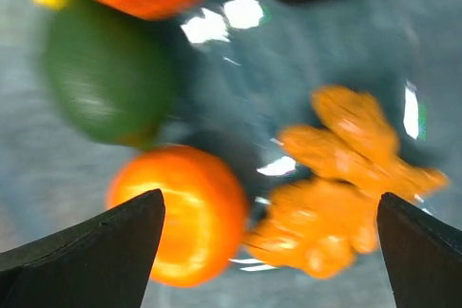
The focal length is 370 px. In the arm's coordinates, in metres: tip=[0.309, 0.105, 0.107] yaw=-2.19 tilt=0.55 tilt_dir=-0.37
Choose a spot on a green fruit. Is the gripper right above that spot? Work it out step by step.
Green fruit: pixel (107, 67)
Where the gripper would land: (291, 146)
Error right in the picture ≈ -0.082 m
Error up in the picture ≈ 0.047 m
Picture right, in the arm's axes = (cos(yaw), sin(yaw)) = (cos(-2.19), sin(-2.19)) = (-0.580, -0.814)
Picture up, in the arm's axes = (-sin(yaw), cos(yaw)) = (0.814, -0.580)
Move = error right * picture right + error up * picture up = -0.082 * (-0.580, -0.814) + 0.047 * (0.814, -0.580) = (0.086, 0.039) m
Goal = tip + move = (0.309, 0.105) + (0.086, 0.039) = (0.395, 0.144) m
Distance to move = sqrt(0.086^2 + 0.039^2) = 0.094 m
Lined up (within 0.02 m)? 0.094 >= 0.02, so no
